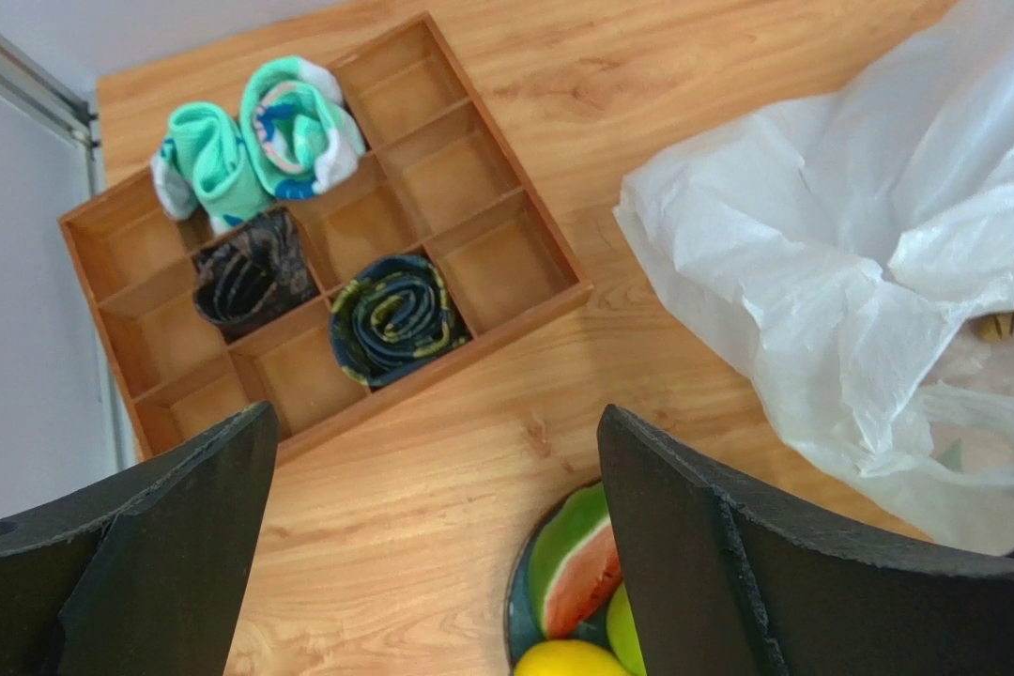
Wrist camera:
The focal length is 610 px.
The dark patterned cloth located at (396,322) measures 9.0 centimeters across.
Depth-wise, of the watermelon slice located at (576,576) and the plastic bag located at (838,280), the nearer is the plastic bag.
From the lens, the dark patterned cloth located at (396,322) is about 43.7 centimeters away.
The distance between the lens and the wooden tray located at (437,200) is 49.8 centimeters.
